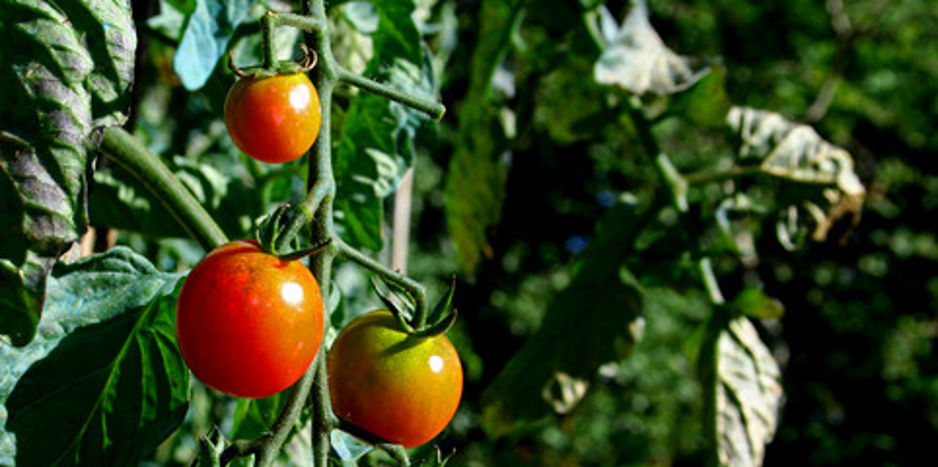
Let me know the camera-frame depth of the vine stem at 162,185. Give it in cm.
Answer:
approximately 28.9 centimetres
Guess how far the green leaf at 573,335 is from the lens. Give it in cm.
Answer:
approximately 43.9 centimetres
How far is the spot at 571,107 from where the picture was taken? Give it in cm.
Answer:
approximately 48.8 centimetres
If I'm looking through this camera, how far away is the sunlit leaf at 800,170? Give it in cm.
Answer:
approximately 43.8 centimetres
